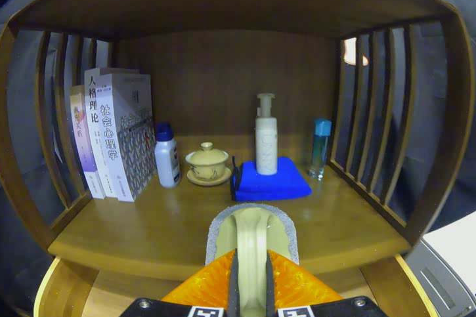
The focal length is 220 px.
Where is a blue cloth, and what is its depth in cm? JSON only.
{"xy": [285, 184], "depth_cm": 37.4}
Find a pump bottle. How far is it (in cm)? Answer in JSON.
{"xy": [266, 139], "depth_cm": 40.4}
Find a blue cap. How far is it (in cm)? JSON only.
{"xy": [164, 130], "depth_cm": 35.0}
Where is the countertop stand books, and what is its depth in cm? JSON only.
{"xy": [113, 133], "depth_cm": 28.0}
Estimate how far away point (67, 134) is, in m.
0.25
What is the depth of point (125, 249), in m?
0.23
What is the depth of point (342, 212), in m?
0.32
